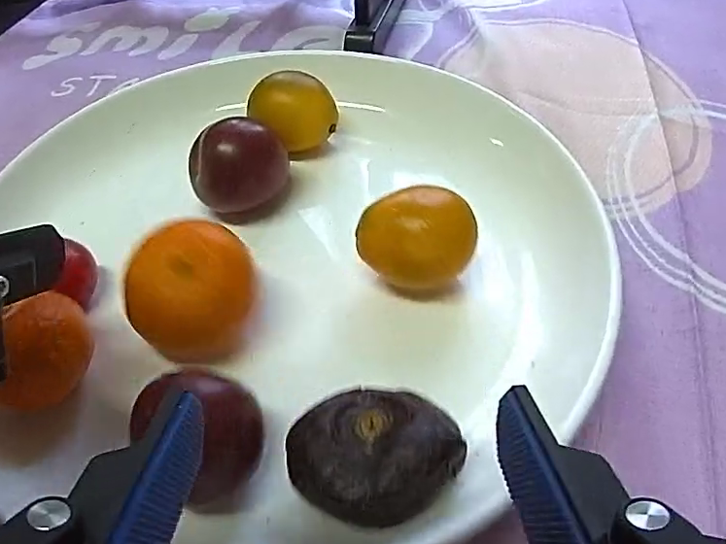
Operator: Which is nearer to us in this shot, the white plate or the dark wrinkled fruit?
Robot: dark wrinkled fruit
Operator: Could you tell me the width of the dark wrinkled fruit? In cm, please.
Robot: 4.0
